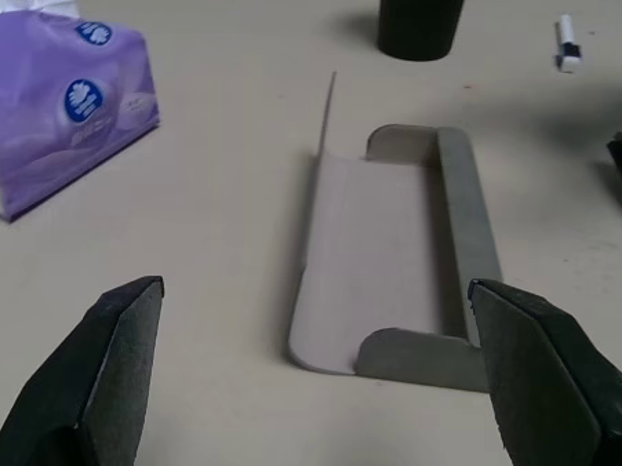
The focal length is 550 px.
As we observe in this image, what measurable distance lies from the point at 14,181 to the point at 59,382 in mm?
216

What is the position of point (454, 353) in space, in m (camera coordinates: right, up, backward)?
(0.051, -0.043, -0.197)

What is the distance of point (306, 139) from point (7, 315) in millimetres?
199

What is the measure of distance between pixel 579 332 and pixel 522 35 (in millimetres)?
457

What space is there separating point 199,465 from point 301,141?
0.701 ft

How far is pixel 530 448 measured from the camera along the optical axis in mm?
93

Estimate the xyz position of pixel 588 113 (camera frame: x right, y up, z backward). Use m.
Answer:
(0.185, 0.080, -0.377)

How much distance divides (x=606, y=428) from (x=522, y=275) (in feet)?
0.624

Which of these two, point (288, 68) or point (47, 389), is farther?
point (288, 68)

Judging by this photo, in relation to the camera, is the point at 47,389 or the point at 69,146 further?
the point at 69,146

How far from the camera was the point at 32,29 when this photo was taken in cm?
27.0

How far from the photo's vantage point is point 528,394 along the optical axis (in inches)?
3.74

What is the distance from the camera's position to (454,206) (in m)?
0.251

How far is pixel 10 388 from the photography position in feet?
0.645

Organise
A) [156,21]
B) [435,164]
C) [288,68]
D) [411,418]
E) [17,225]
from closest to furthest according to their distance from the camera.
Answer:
[411,418] < [17,225] < [435,164] < [288,68] < [156,21]

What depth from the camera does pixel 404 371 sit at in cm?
20.5

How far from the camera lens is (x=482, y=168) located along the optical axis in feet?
1.061

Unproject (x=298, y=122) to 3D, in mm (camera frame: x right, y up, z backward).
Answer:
(-8, 73, -359)

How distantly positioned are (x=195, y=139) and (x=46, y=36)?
0.103 m

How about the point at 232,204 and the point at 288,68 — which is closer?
the point at 232,204

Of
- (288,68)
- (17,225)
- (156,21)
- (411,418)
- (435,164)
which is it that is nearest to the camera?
(411,418)

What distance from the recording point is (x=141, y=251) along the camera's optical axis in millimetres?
258

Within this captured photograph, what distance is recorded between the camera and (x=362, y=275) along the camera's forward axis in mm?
250
